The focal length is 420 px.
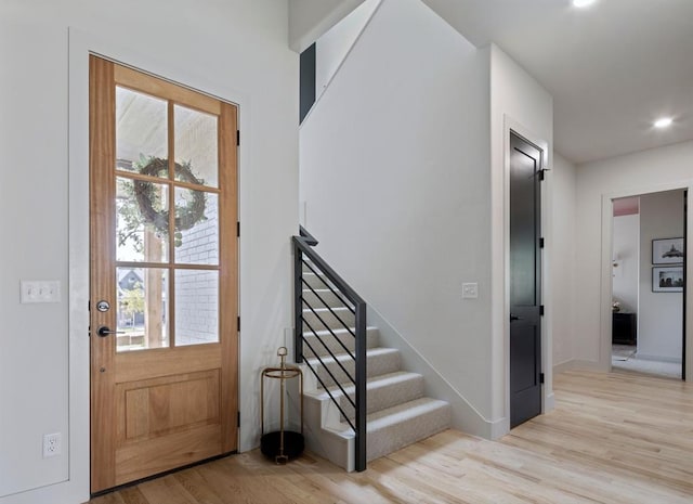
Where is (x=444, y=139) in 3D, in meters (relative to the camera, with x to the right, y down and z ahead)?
(0.80, -0.92, 3.44)

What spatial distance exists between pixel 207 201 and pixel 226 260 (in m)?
0.40

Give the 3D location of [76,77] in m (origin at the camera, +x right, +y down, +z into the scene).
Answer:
(-1.36, -0.88, 2.12)

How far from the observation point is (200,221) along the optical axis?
8.59 feet

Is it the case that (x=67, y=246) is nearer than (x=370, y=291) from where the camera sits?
Yes

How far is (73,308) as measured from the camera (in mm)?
2080

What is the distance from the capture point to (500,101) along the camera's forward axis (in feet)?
10.5

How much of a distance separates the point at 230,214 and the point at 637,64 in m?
3.34

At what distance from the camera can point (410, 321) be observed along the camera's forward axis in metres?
3.66

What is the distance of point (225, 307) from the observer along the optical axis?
2686 millimetres

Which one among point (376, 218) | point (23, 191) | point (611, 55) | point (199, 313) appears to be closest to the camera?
point (23, 191)

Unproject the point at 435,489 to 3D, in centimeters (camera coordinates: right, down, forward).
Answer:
(49, 129, 229)

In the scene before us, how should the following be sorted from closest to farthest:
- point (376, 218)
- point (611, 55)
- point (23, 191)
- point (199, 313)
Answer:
point (23, 191) < point (199, 313) < point (611, 55) < point (376, 218)

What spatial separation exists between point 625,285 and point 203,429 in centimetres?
833

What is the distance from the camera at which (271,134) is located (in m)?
2.97

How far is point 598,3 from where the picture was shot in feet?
8.62

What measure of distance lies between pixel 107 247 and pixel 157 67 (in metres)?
1.07

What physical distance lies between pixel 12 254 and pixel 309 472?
75.1 inches

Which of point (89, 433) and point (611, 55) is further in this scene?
point (611, 55)

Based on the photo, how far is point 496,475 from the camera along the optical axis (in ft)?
8.11

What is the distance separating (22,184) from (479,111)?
2.90 metres

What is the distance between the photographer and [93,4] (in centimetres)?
219

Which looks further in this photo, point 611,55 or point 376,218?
point 376,218
